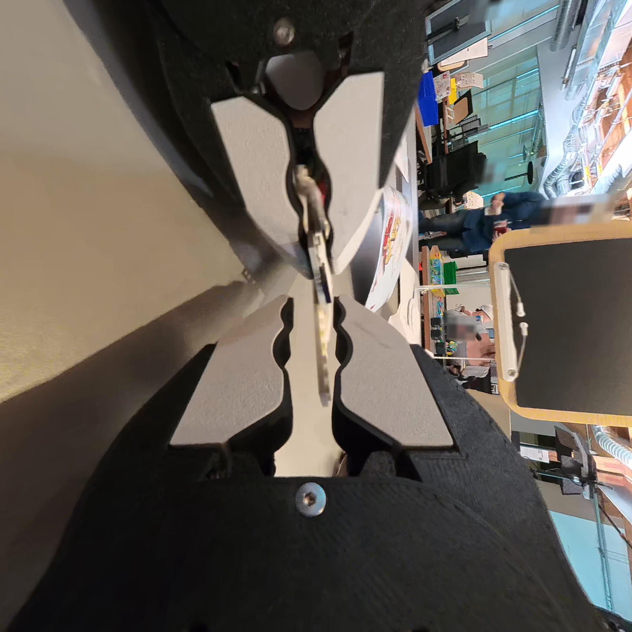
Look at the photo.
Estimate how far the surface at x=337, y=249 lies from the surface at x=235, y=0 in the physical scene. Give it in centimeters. 9.2 cm
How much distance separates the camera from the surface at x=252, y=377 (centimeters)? 8.1 cm
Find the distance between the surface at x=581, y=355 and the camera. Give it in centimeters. 43.9 cm
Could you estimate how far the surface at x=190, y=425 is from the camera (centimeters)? 6.7 cm
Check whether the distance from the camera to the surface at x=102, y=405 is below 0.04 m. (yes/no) No
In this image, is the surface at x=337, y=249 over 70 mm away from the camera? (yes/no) Yes
